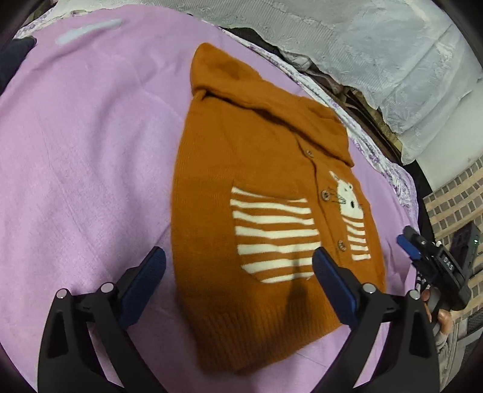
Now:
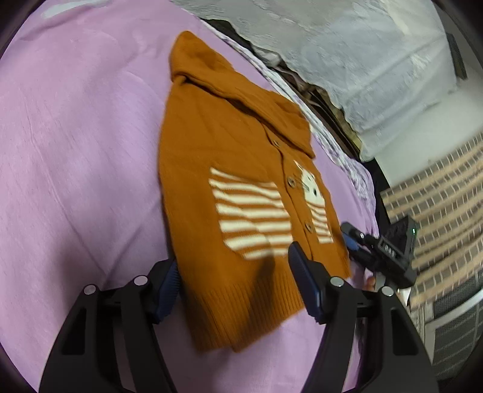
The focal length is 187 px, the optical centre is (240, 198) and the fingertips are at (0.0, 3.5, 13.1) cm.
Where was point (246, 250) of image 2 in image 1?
[264, 274]
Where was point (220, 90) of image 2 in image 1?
[245, 101]
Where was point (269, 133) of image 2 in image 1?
[301, 142]
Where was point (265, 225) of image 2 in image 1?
[289, 246]
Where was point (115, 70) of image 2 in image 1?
[131, 92]
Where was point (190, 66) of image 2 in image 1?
[211, 79]
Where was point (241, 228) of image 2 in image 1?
[262, 250]
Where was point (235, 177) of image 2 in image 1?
[258, 195]
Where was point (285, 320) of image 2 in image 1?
[303, 347]
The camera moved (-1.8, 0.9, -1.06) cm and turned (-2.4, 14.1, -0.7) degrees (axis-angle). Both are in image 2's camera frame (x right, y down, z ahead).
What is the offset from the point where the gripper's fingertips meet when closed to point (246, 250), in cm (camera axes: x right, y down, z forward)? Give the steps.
Match in image 1: (264, 274)
Lens distortion: small
With the camera's turn undone = (264, 274) rotated by (2.4, -14.1, 0.7) degrees = (217, 265)
Shift in x = 217 - 246 = -29 px
Pixels from centre = 217 - 240 = -23 px
Depth = (focal length * move right - pixels from centre * move ahead) / shift = (187 * (-1.8) - (-23) * (-1.06)) / (-29) = (-336.6 - 24.38) / (-29) = -360.98 / (-29) = 12.4 cm
Right of the camera: about 0.4 cm
Down from the camera: about 3.6 cm
Offset = (right, down, depth) - fingertips = (0.4, 3.6, 12.4) - (0.0, 3.5, 13.1) = (0.4, 0.1, -0.7) cm
Between the fingers? yes
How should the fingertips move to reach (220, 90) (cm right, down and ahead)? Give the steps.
Match in image 1: (245, 101)
Lens distortion: too large to triangulate
Depth: about 21.2 cm
Right of the camera: about -2.5 cm
Down from the camera: about -14.0 cm
Offset = (right, down, depth) - fingertips = (-2.5, -14.0, 21.2) - (0.0, 3.5, 13.1) = (-2.5, -17.5, 8.1) cm
Between the fingers? no
